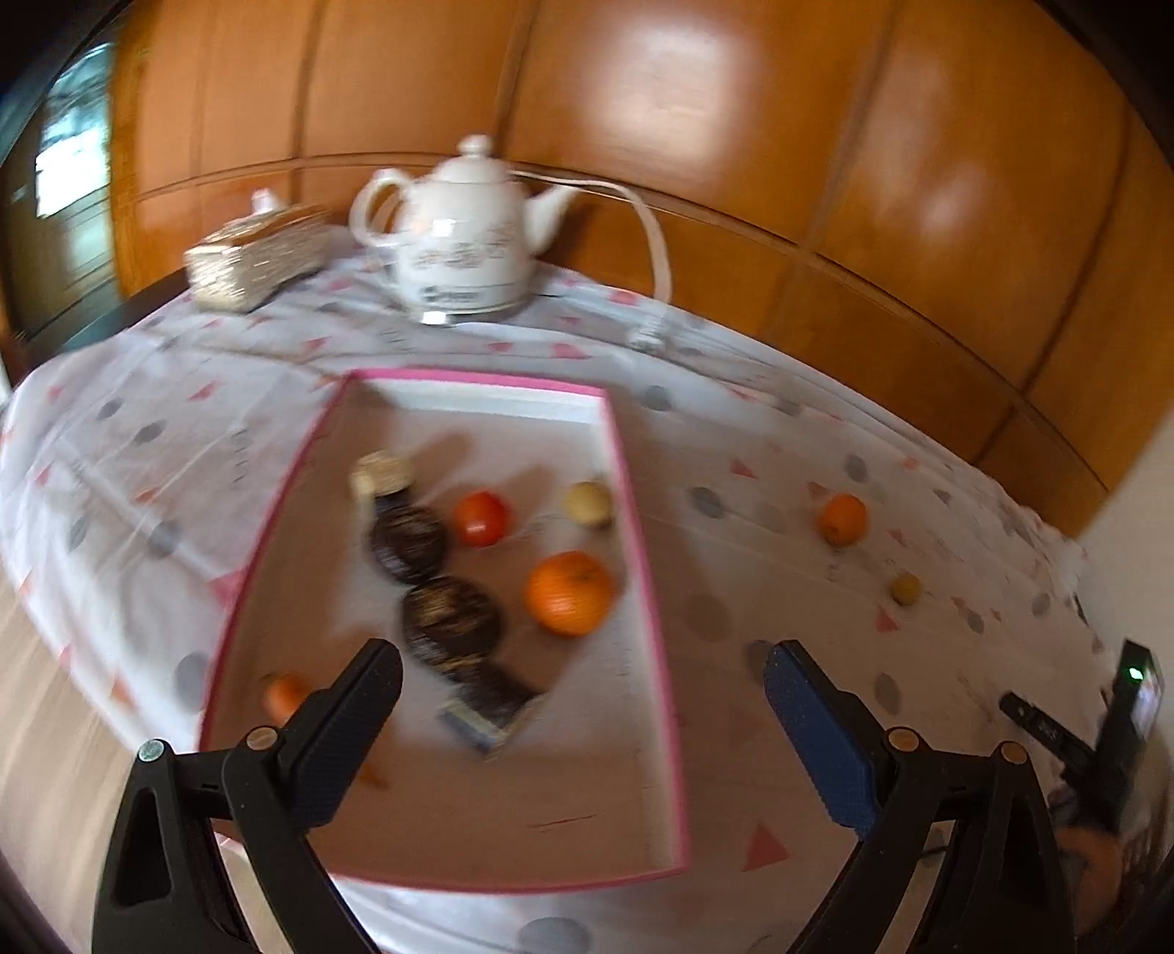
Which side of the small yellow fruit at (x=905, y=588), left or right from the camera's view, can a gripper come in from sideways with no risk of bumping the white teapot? Right.
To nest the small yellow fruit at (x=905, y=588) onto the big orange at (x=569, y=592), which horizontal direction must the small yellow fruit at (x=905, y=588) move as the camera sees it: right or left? Left.
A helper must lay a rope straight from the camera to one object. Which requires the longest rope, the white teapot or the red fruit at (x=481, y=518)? The white teapot.
